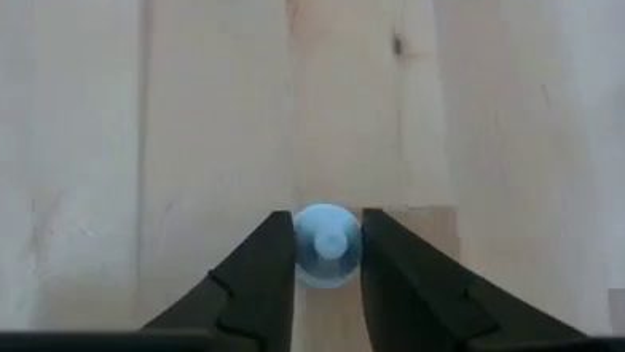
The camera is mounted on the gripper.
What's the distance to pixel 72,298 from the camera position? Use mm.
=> 134 mm
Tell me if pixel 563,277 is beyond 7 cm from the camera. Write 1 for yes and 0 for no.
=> 1
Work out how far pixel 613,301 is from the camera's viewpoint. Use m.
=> 0.156 m
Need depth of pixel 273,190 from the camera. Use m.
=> 0.147 m
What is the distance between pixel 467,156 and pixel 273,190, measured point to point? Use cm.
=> 5.9 cm
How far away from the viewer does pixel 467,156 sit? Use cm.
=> 15.7 cm
